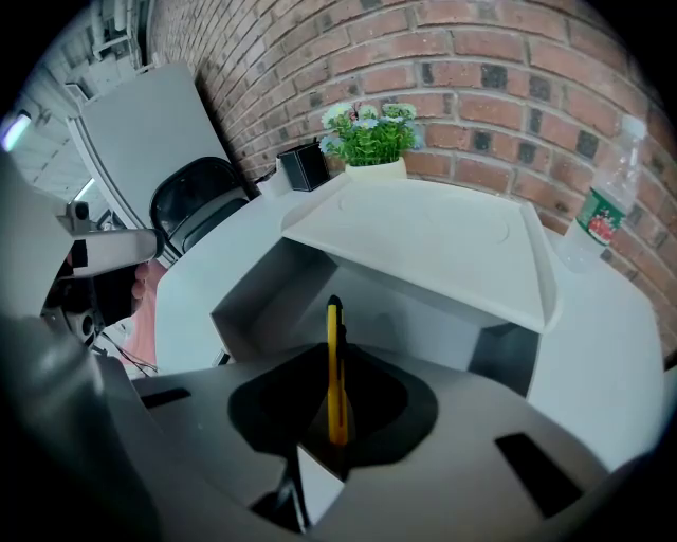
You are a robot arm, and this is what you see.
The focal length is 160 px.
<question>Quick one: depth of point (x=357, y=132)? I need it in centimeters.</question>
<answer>I'd say 20.3 cm.</answer>
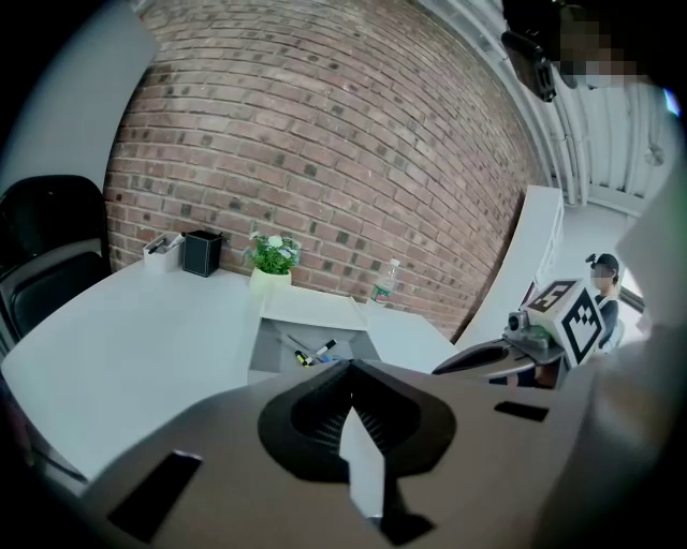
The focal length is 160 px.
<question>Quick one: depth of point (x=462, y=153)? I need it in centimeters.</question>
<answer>I'd say 56.4 cm.</answer>
